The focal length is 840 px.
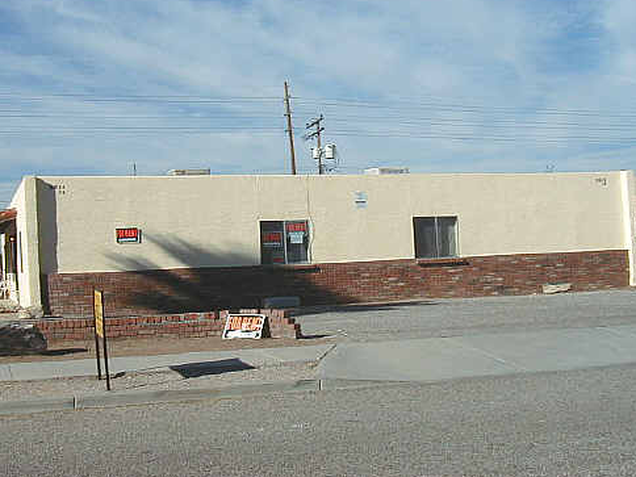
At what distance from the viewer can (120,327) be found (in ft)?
50.1

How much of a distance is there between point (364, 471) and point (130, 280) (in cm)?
1704

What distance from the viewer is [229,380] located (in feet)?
35.7

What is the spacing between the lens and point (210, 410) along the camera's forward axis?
31.1 feet

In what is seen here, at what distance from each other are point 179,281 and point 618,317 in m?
11.6

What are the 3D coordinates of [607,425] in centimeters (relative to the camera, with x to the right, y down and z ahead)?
(282, 182, 820)

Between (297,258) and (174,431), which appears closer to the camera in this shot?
(174,431)

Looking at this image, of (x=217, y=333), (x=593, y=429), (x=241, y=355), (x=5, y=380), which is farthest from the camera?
(x=217, y=333)

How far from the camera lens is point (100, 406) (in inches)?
385

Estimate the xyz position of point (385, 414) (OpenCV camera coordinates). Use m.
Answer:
(0.73, 1.89, 9.06)

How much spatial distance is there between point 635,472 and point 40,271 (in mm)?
18329

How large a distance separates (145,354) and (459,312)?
29.7ft

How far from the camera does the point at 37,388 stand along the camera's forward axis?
10498 millimetres

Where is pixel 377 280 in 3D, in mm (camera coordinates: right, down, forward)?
(1773, 1247, 25012)

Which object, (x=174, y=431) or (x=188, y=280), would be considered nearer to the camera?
(x=174, y=431)

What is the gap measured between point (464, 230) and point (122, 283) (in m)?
10.4

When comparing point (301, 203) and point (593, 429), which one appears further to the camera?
point (301, 203)

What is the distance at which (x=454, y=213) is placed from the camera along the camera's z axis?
25.9 m

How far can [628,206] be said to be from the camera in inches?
1083

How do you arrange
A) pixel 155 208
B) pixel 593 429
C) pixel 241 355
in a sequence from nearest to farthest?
pixel 593 429 → pixel 241 355 → pixel 155 208

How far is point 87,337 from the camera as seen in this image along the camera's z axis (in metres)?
15.4

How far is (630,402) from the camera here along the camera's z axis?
9.33 meters

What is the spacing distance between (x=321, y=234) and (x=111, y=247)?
5980 millimetres
